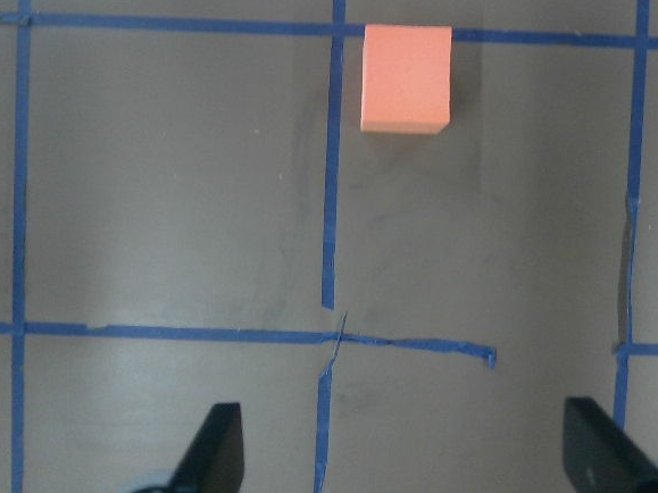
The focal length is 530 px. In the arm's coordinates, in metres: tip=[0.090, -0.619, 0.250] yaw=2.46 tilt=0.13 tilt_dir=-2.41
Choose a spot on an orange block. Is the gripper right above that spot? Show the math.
Orange block: at (407, 58)
Going straight down, the gripper lands at: (373, 302)
Error right in the picture ≈ 0.025 m
Error up in the picture ≈ 0.169 m
Picture right, in the arm's axes = (cos(yaw), sin(yaw)) = (cos(2.46), sin(2.46)) = (-0.777, 0.630)
Picture up, in the arm's axes = (-sin(yaw), cos(yaw)) = (-0.630, -0.777)
Move = error right × picture right + error up × picture up = 0.025 × (-0.777, 0.630) + 0.169 × (-0.630, -0.777) = (-0.126, -0.116) m
Target = tip + move = (0.090, -0.619) + (-0.126, -0.116) = (-0.036, -0.735) m
Distance to move = √((-0.126)² + (-0.116)²) = 0.171 m
Lined up (within 0.02 m)? 0.171 ≥ 0.02, so no
